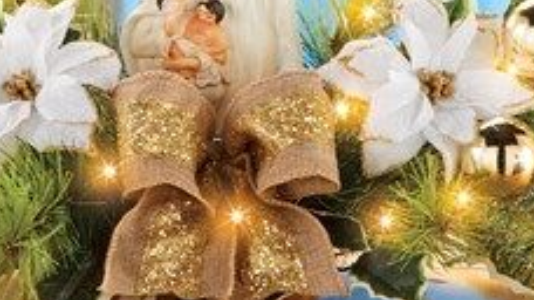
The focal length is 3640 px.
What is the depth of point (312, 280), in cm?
209.0
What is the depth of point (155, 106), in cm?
209.9
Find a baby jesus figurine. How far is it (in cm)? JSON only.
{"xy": [200, 48], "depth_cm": 215.1}
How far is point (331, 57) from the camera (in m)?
2.210
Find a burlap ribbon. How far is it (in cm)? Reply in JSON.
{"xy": [223, 191], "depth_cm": 212.6}
